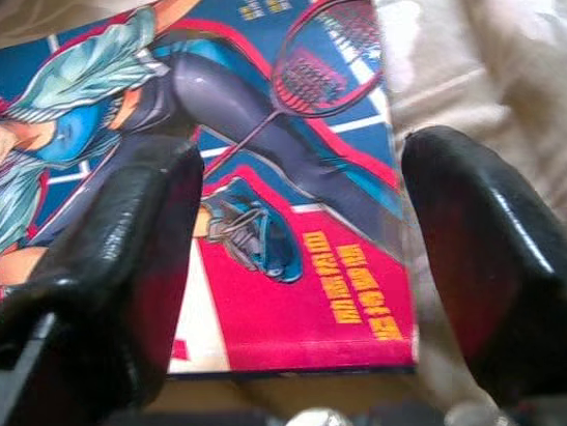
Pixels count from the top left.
Prompt: farther from camera: the surface at (62, 192) or the comic book at (283, 167)?
Response: the surface at (62, 192)

Prompt: If I'm looking through this camera, how far away is the surface at (413, 265)? (in centimeters)
Response: 11.8 centimetres

Prompt: Estimate depth: the surface at (43, 34). (in centimeters)
Response: 21.4 centimetres

Prompt: I'd like the distance from the camera to the surface at (31, 187). (in centimeters)
Response: 16.2 centimetres

Prompt: Need the farther of the surface at (420, 39) and the surface at (387, 317) from the camera.
Response: the surface at (420, 39)

Prompt: What's the distance between the comic book at (283, 167) and the surface at (413, 265)? (in centimeters)
Response: 5.0 centimetres

Prompt: Say how far the surface at (387, 317) is from the surface at (43, 34). (in centimeters)
Response: 21.9 centimetres

Prompt: For this image, determine the depth of the surface at (154, 103). (in centimeters)
Response: 15.9 centimetres

